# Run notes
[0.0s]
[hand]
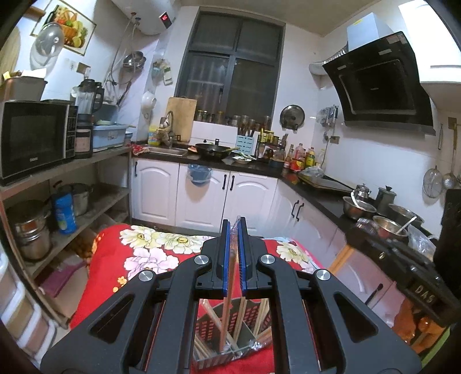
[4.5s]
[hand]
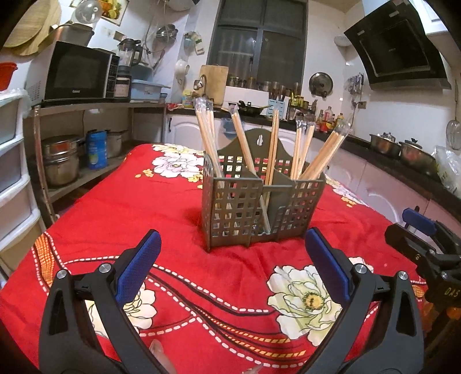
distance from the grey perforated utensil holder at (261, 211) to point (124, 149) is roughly 1.3 m
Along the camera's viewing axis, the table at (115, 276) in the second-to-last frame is 0.4 m out.
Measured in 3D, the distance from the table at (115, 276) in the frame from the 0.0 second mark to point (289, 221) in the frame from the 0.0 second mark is 1.1 m.
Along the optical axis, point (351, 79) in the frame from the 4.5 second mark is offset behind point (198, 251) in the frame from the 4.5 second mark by 1.2 m.
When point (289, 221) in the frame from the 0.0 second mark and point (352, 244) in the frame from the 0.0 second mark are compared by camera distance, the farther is point (289, 221) in the frame from the 0.0 second mark.
